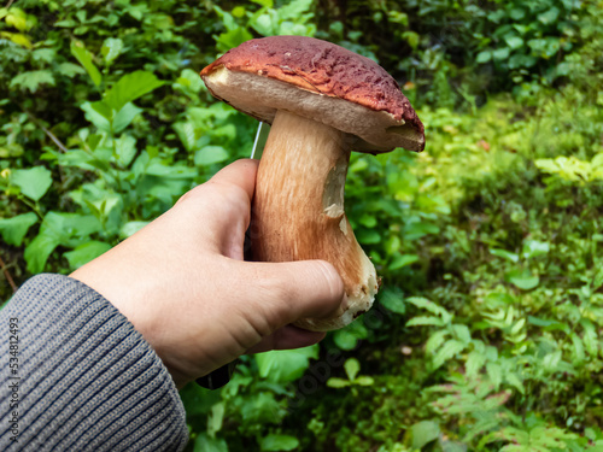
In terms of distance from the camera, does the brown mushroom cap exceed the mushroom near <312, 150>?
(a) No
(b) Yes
(a)

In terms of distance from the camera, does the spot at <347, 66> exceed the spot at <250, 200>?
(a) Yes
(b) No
(b)

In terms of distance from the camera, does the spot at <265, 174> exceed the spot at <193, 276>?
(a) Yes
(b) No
(a)

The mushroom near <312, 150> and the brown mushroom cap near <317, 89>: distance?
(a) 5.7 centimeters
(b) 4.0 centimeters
(a)

